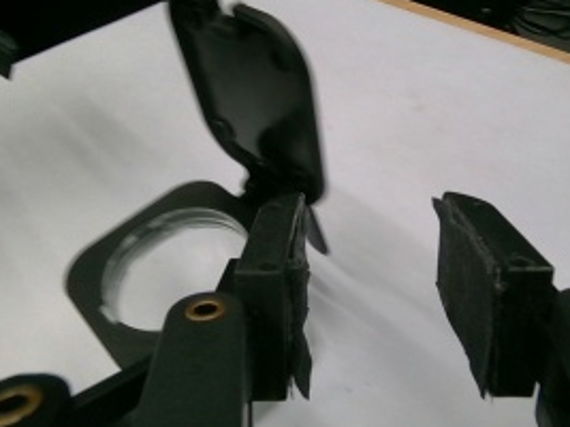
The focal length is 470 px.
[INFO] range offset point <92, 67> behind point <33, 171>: 4 inches
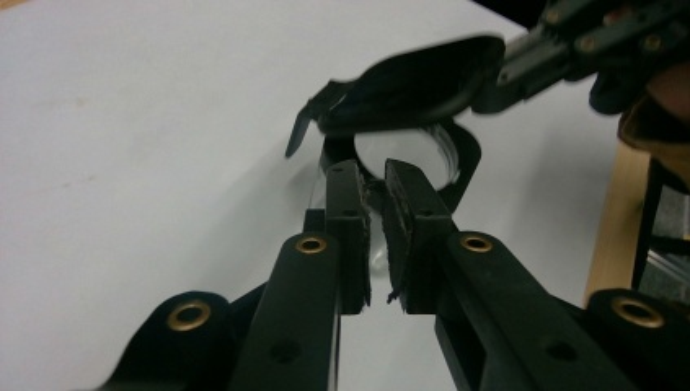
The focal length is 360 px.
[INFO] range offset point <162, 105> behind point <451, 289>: 8 inches
